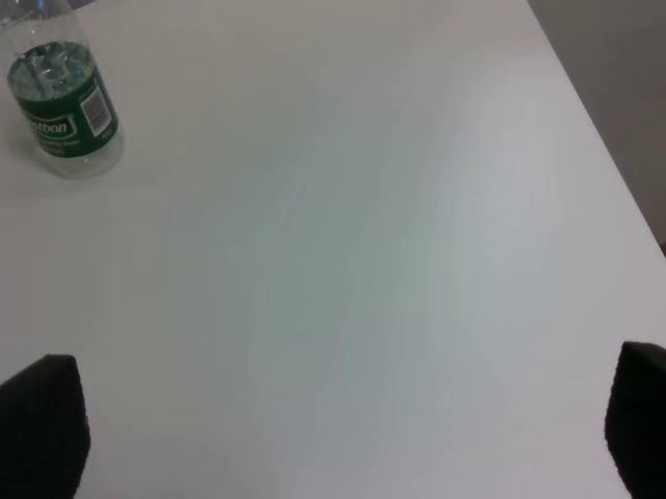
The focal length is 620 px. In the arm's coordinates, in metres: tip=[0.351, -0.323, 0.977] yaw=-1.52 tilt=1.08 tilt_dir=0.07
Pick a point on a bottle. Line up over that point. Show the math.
Bottle: at (47, 61)
Spot straight below the gripper: below the picture
Offset right in the picture ≈ -0.184 m
Offset up in the picture ≈ 0.290 m
Picture right, in the arm's axes = (cos(yaw), sin(yaw)) = (cos(-1.52), sin(-1.52)) = (0.051, -0.999)
Picture up, in the arm's axes = (-sin(yaw), cos(yaw)) = (0.999, 0.051)
Move = offset right × picture right + offset up × picture up = -0.184 × (0.051, -0.999) + 0.290 × (0.999, 0.051) = (0.280, 0.199) m
New position = tip + move = (0.351, -0.323) + (0.280, 0.199) = (0.631, -0.124) m
Length of the move = √(0.280² + 0.199²) = 0.344 m
Already lined up (within 0.02 m)? 0.344 ≥ 0.02, so no
